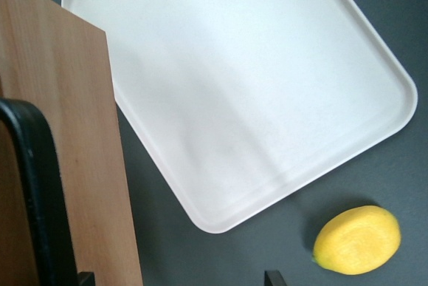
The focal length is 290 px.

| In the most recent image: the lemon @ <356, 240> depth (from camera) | 10.7 inches |
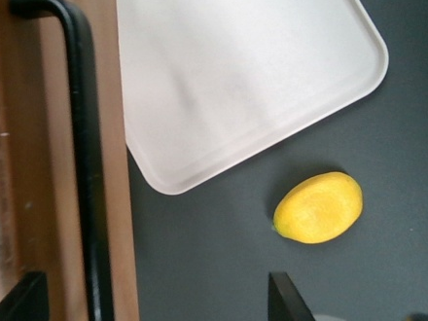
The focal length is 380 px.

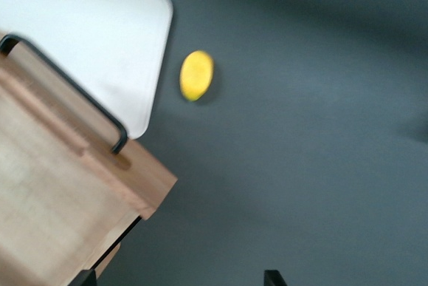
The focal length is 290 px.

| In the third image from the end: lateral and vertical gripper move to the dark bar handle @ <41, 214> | left: 1.7 inches, up: 1.9 inches |
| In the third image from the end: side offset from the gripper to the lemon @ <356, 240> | right: 6.5 inches |
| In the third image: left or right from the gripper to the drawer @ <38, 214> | left |
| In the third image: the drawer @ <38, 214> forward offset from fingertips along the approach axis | 8.6 inches |
